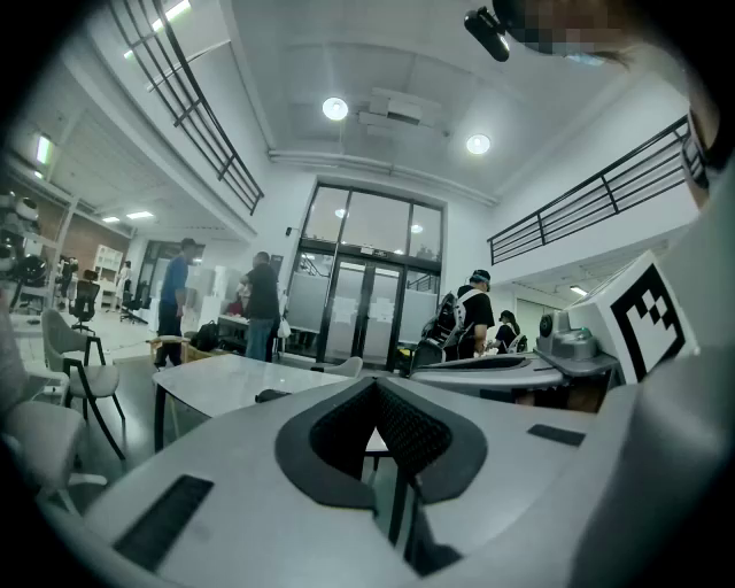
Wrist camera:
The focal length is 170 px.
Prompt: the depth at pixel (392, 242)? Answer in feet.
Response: 13.2 ft

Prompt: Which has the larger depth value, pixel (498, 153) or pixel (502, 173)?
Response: pixel (502, 173)

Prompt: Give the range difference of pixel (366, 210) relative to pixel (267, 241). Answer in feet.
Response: 2.4 ft

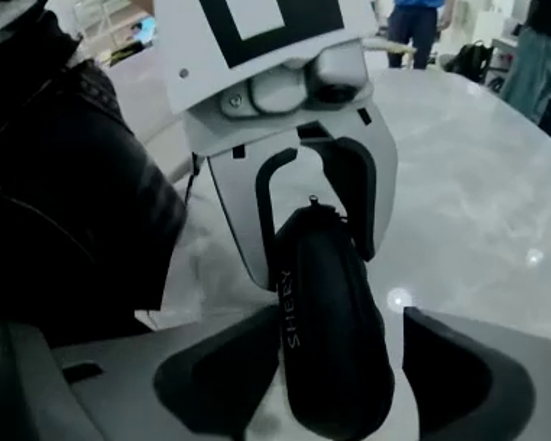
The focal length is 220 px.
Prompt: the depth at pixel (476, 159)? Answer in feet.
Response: 0.7 ft

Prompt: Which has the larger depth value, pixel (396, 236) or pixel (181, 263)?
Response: pixel (181, 263)

